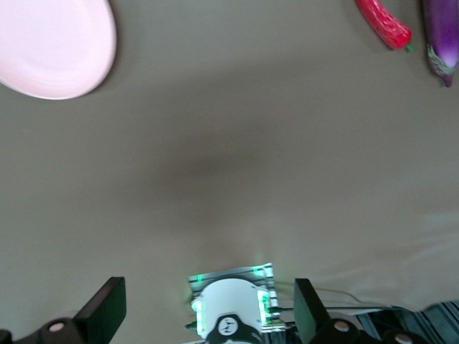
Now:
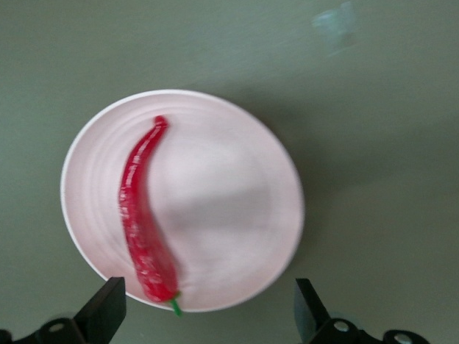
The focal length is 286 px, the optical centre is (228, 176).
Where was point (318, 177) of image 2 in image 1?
[130, 14]
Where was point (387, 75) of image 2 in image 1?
out of view
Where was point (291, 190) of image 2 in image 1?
[108, 16]
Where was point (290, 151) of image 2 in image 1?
out of view
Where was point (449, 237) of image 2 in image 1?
[212, 62]
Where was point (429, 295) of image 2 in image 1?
[206, 103]
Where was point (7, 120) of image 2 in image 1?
out of view
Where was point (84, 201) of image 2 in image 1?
out of view
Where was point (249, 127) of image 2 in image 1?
out of view
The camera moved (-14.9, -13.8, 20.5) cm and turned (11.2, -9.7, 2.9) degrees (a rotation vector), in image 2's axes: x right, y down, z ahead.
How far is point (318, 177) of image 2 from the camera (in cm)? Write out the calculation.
Match in image 1: (130, 14)
Lens distortion: small
With the camera's turn undone = (130, 14) rotated by (-11.2, 9.7, -2.9) degrees = (182, 89)
Parallax in x = 182 − 318 = -136 px
Pixels from centre = 182 − 228 = -46 px
Depth = (focal length × move right − pixels from centre × move ahead) ÷ parallax = (286 × (-14.9) − (-46) × 20.5) ÷ (-136) = (-4261.4 − (-943)) ÷ (-136) = -3318.4 ÷ (-136) = 24.4 cm
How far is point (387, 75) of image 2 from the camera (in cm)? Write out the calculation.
Match in image 1: out of view, so can't triangulate
Depth by eye ≈ 20.9 cm
